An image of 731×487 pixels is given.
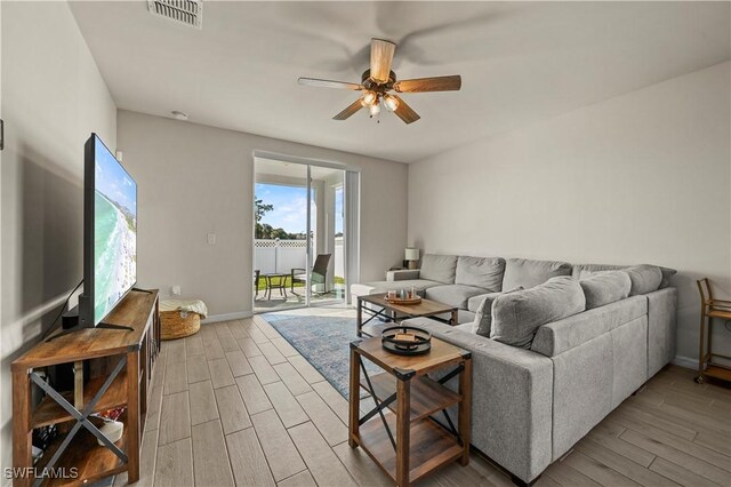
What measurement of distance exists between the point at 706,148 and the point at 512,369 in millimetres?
2903

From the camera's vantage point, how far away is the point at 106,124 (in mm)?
2938

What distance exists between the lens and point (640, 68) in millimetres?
2580

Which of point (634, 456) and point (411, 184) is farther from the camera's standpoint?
point (411, 184)

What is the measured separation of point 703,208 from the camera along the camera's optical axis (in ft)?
8.54

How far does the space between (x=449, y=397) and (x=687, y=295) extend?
8.93ft

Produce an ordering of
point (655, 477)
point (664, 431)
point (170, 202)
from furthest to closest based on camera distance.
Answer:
point (170, 202), point (664, 431), point (655, 477)

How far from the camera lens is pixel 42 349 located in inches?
51.8

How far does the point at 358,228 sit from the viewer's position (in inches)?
209

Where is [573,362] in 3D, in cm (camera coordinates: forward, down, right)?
(153, 60, 105)

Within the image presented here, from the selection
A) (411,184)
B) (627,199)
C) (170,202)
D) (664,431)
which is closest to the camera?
(664,431)

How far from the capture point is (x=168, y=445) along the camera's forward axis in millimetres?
1685

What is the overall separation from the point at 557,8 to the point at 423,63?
95 centimetres

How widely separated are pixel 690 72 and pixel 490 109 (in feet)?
5.30

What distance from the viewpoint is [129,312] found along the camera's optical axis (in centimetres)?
203

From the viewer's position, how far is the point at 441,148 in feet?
16.1

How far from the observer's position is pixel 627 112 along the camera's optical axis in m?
3.03

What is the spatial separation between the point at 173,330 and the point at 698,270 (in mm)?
5056

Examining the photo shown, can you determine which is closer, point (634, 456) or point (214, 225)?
point (634, 456)

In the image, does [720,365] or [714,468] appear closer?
[714,468]

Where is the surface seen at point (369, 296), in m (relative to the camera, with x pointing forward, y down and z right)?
(3.51, 0.61, 0.05)

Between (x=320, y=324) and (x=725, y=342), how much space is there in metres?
3.82

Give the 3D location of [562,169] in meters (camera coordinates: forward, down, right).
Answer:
(3.57, -0.86, 2.31)
